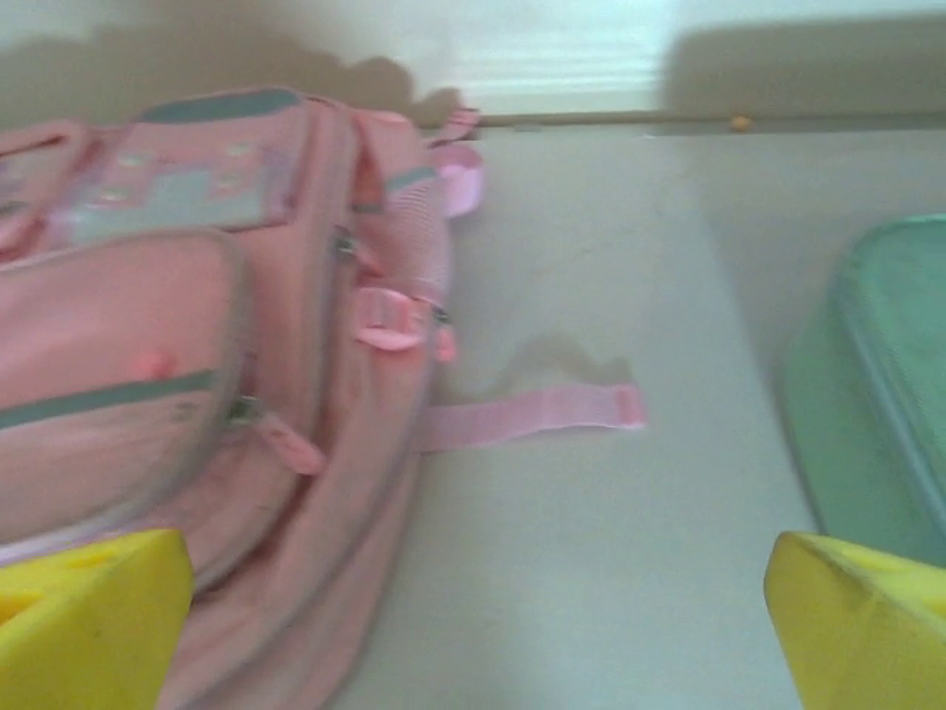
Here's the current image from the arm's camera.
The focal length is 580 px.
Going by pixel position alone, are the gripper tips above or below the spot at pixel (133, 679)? above
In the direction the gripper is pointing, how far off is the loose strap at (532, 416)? 20.5 centimetres
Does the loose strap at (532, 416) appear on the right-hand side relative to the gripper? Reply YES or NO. YES
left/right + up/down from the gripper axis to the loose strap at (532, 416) right by 3.1 centimetres / down by 10.4 centimetres
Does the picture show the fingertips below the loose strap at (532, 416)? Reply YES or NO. YES
